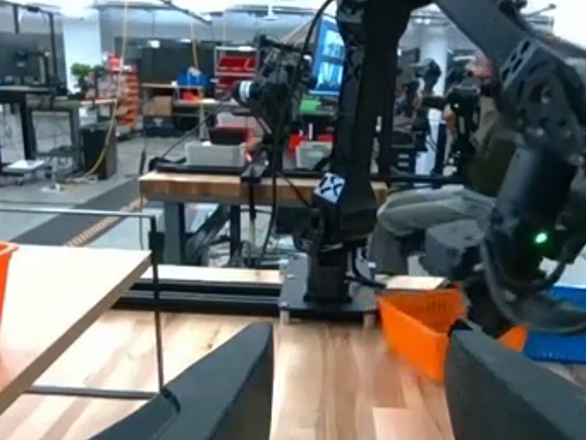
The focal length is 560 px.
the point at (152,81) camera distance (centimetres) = 483.7
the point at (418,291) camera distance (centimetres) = 72.7
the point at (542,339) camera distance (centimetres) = 60.7
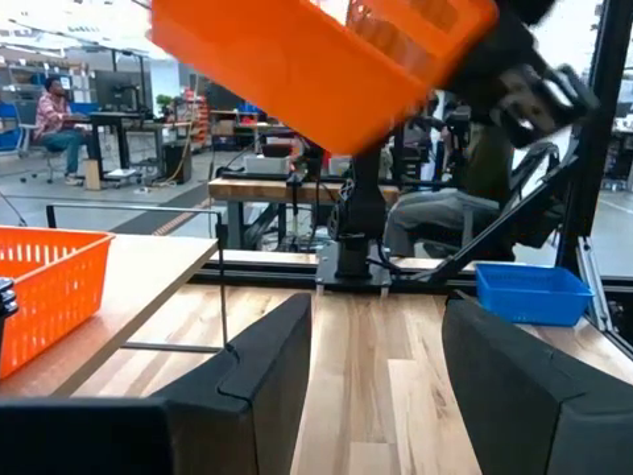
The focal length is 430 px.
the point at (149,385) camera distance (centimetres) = 48.1
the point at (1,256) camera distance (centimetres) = 34.5
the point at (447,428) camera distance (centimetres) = 41.4
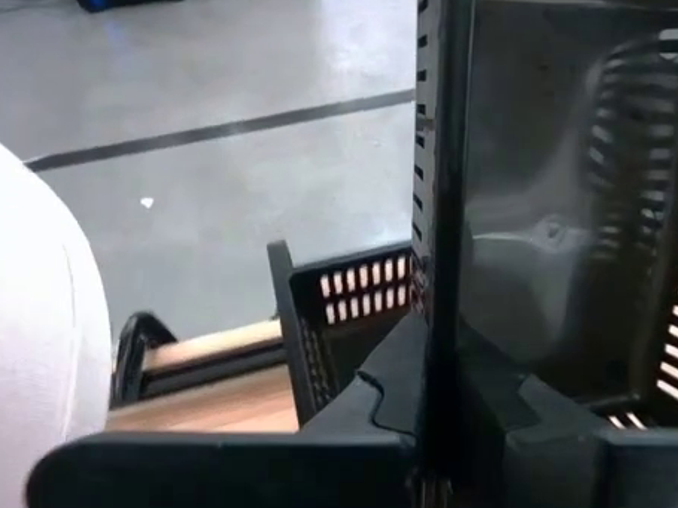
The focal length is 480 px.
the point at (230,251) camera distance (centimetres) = 142.9
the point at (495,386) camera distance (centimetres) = 6.8
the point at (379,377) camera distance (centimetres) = 7.2
